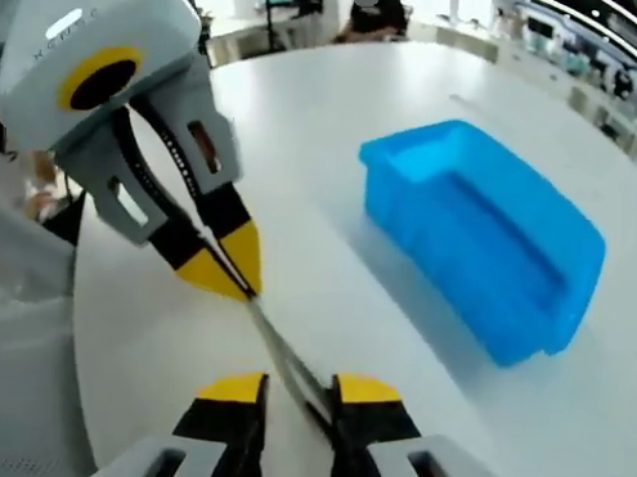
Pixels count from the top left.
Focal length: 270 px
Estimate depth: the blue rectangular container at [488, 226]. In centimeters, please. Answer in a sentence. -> The blue rectangular container at [488, 226] is at a depth of 19.0 cm.
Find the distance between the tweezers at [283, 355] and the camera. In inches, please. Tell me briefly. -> The tweezers at [283, 355] is at a depth of 5.4 in.
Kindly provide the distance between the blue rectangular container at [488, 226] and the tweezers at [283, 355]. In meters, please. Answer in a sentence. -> Measured point to point, the blue rectangular container at [488, 226] and the tweezers at [283, 355] are 0.182 m apart.
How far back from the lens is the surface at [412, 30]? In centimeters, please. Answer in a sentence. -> The distance between the lens and the surface at [412, 30] is 212.9 cm.
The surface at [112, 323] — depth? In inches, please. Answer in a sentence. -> Looking through the camera, the surface at [112, 323] is about 5.7 in away.
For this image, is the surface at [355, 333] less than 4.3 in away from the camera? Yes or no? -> No.
